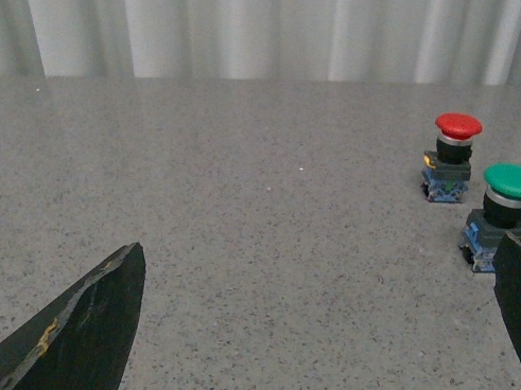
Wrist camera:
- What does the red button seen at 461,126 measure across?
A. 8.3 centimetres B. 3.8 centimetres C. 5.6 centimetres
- B
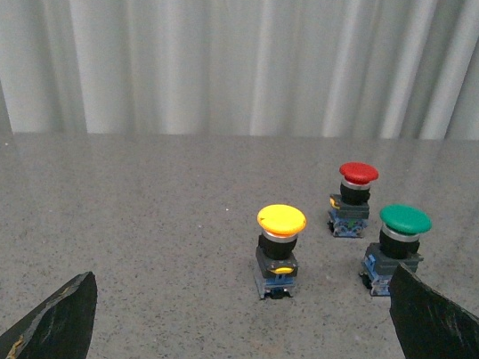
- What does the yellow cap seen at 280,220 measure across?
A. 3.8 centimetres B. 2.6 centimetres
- A
